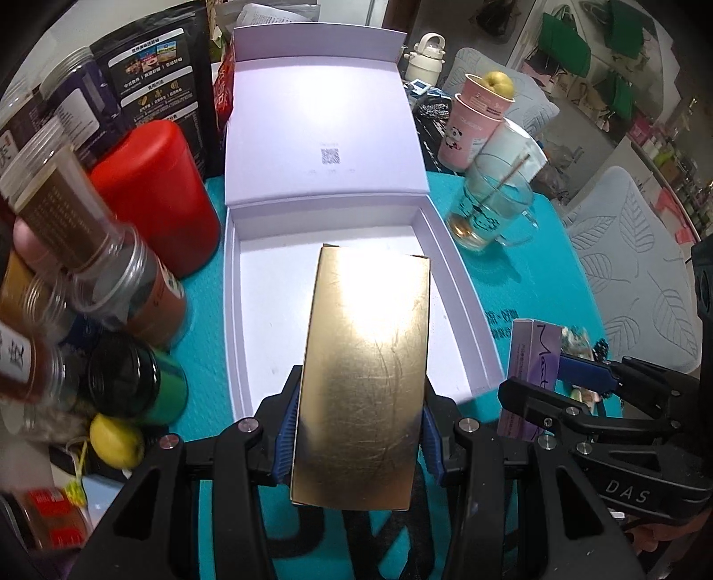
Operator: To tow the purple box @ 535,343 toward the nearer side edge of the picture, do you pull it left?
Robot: No
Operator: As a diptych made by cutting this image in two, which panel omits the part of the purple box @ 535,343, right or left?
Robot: Left
